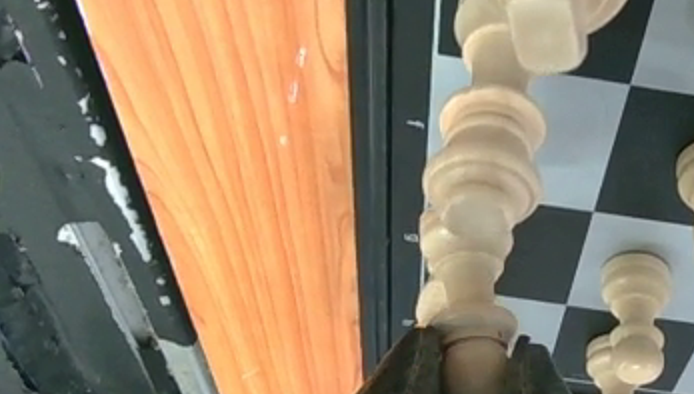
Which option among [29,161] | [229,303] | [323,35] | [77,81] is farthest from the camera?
[229,303]

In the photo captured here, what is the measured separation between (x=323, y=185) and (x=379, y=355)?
5.1 centimetres

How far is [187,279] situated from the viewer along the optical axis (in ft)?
0.87

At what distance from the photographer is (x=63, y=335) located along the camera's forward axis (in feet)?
1.01

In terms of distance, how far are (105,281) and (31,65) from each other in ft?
0.28

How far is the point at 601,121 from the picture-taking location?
158mm

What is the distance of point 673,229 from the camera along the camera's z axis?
175mm

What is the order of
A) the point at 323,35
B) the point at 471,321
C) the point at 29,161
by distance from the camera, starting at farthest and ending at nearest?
1. the point at 29,161
2. the point at 323,35
3. the point at 471,321

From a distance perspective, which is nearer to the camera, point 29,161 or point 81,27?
point 81,27

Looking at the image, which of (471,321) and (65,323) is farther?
(65,323)

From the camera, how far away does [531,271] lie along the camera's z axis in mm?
196

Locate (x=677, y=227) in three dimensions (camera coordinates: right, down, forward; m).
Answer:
(0.070, 0.006, 0.174)

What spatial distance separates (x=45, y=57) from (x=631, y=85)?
0.13 meters

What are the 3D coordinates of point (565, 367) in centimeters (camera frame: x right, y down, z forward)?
(5.9, 4.6, 22.4)

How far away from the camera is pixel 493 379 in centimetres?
13.1

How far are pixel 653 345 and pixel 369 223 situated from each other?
68 mm

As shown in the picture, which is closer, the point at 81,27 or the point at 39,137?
the point at 81,27

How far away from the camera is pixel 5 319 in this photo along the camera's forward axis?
0.30 meters

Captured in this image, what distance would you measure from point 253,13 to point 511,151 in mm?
86

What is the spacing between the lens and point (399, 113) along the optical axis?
0.552 feet

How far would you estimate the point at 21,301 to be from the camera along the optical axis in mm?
294

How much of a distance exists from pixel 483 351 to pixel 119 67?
114mm

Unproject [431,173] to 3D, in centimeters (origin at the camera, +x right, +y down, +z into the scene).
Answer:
(1.2, -0.3, 11.6)
